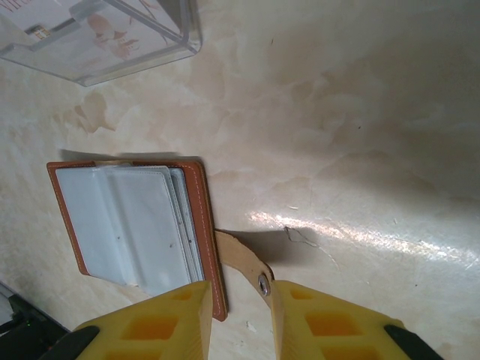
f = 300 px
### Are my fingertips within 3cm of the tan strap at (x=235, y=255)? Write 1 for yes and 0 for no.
0

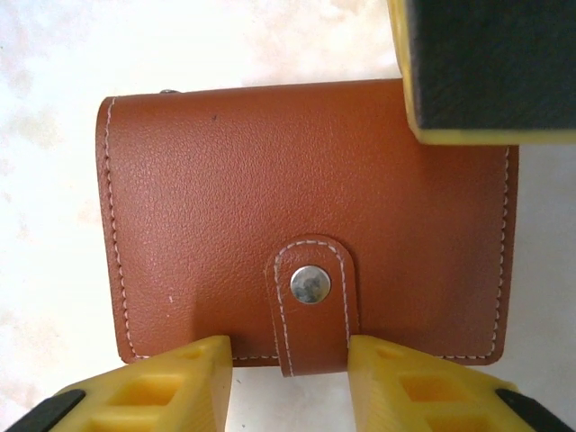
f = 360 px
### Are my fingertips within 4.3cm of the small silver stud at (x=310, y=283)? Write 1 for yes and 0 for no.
1

